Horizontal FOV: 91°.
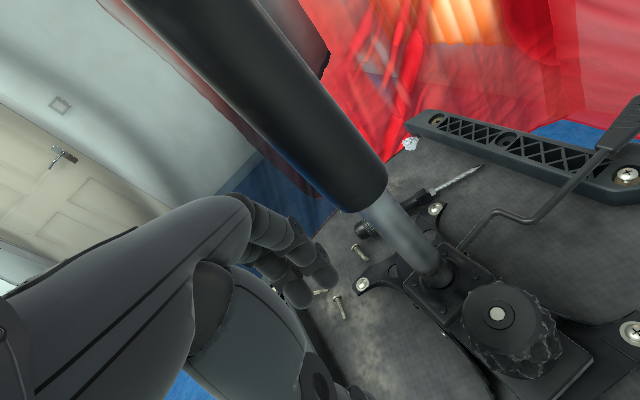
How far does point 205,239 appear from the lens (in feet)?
0.30

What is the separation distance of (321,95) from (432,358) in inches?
10.54

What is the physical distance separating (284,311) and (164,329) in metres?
0.04

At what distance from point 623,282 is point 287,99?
0.29 meters

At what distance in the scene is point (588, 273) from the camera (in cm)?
26.2

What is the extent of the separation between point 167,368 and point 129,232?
4.7 centimetres

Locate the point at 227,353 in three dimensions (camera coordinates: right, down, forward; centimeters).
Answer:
(-2.3, 3.8, 7.8)

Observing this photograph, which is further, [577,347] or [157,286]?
[577,347]

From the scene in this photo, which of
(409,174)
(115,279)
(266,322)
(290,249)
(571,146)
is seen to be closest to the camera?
(115,279)

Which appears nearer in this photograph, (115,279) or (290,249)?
(115,279)

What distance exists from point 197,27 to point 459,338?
281 mm

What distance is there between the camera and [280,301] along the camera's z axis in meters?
0.09

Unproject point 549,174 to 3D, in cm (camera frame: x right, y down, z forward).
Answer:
(22.5, -2.5, 30.7)

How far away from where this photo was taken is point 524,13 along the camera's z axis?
35.68 inches

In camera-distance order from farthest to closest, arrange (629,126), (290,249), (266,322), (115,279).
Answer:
(629,126), (290,249), (266,322), (115,279)

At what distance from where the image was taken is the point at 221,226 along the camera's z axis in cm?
10.2

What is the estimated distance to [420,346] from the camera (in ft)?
1.01

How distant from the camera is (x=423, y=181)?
42.4cm

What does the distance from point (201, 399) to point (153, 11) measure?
1801 millimetres

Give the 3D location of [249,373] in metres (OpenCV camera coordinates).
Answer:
(-0.018, 0.045, 0.081)

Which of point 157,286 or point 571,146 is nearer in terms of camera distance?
point 157,286

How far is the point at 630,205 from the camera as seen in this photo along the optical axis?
10.68 inches

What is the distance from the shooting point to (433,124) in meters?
0.45
